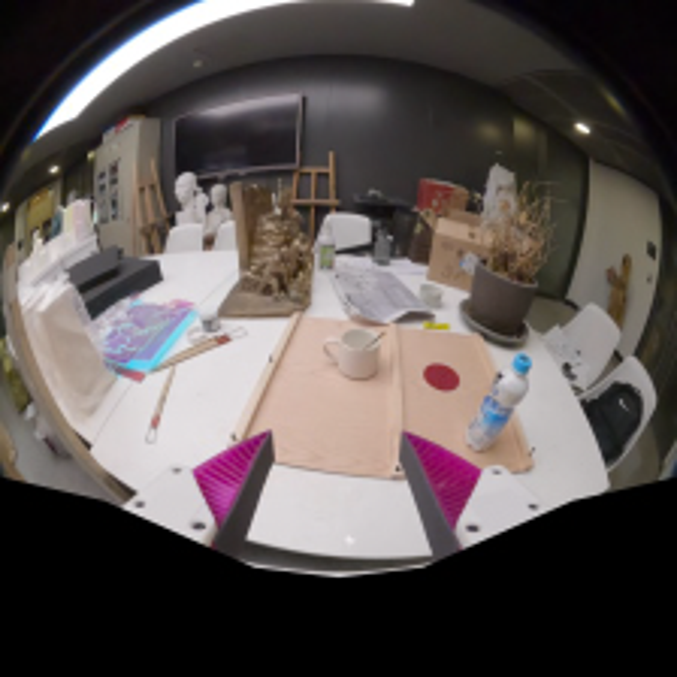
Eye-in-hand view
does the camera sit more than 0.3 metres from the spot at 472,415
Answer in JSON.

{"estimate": true}

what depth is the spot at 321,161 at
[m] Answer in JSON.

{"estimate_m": 2.183}

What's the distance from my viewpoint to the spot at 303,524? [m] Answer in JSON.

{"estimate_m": 0.310}

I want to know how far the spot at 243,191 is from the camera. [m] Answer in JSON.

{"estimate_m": 0.680}

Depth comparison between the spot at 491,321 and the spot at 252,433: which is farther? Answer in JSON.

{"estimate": "spot at 491,321"}

